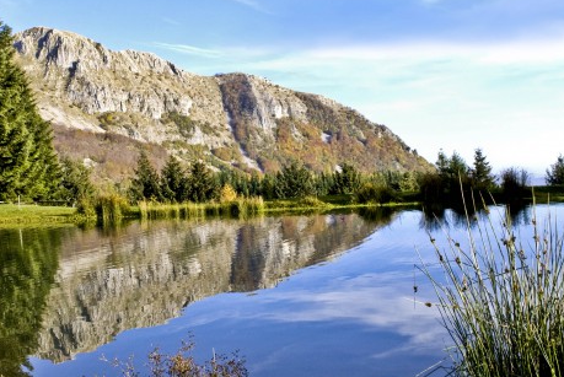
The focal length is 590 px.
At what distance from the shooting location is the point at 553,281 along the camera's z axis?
4301 millimetres

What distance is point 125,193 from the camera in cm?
4113

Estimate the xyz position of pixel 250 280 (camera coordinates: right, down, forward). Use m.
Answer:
(-0.58, 1.64, 10.55)

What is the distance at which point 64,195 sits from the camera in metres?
42.4

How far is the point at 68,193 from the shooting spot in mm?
42712

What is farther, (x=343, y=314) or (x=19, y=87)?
(x=19, y=87)

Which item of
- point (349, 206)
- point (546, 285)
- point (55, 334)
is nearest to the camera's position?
point (546, 285)

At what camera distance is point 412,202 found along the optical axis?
99.5ft

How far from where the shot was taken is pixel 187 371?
509 centimetres

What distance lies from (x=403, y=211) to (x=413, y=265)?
14.5 m

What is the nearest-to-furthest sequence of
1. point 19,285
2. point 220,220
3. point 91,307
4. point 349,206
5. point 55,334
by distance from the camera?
point 55,334
point 91,307
point 19,285
point 220,220
point 349,206

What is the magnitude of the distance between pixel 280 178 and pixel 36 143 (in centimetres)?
2022

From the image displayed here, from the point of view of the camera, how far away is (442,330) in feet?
23.3

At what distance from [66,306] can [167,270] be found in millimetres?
3208

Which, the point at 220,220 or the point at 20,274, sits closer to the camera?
the point at 20,274

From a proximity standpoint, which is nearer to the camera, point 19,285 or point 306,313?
point 306,313

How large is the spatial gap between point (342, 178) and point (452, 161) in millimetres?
11051

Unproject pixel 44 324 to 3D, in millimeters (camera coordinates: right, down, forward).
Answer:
(-3073, 1773, 7400)

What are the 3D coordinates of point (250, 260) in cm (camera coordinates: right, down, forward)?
(-70, 156, 1272)

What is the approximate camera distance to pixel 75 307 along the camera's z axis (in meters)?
8.26

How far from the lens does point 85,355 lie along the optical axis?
6.33m

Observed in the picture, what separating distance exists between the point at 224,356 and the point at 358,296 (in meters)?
3.25

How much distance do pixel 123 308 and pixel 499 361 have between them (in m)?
5.43
